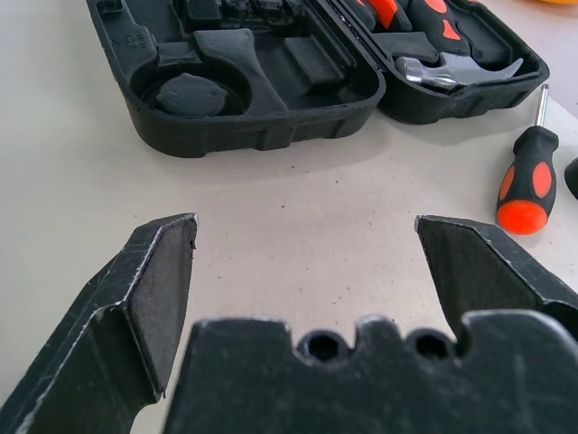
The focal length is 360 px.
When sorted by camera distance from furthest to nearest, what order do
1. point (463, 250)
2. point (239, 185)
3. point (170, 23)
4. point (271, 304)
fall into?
point (170, 23) > point (239, 185) > point (271, 304) > point (463, 250)

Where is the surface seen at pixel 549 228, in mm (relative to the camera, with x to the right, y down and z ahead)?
(151, 10, 204)

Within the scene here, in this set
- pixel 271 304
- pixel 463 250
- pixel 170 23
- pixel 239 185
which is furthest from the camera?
pixel 170 23

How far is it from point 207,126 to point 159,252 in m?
0.095

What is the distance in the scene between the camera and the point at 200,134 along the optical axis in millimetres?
159

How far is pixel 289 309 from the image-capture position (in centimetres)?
14.4

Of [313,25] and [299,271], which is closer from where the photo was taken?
[299,271]

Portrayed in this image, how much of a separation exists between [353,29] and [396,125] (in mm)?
69

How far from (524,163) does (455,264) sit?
165 mm

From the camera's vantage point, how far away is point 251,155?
0.186 m

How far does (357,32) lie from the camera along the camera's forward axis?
0.230 meters

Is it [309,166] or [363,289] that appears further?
[309,166]

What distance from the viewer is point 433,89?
0.228 m

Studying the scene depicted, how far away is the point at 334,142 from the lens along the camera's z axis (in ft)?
0.676

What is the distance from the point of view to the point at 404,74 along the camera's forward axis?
22.4 cm

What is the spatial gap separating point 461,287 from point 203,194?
0.117 metres

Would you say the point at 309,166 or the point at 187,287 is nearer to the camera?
the point at 187,287

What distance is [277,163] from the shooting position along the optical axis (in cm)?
18.7

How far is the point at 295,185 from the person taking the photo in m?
0.182

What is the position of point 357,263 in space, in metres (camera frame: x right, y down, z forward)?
(0.033, 0.024, 0.164)

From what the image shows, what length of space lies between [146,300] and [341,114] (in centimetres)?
14.2

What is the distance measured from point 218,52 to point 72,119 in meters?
0.082

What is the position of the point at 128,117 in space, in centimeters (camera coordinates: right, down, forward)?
(-8.1, -4.9, 18.3)
